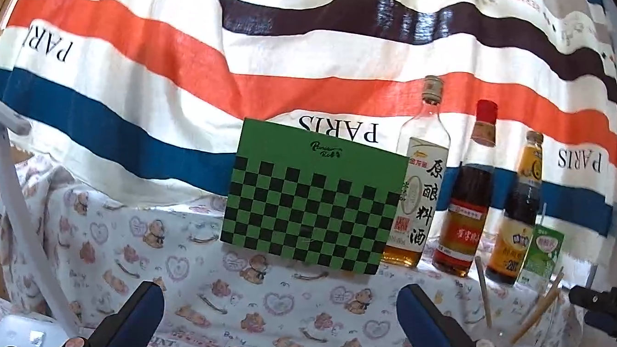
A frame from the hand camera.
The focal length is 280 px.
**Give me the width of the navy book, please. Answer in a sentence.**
The camera can't see the navy book from here.

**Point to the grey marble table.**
I can't find the grey marble table in this picture.

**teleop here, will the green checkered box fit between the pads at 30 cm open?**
Yes.

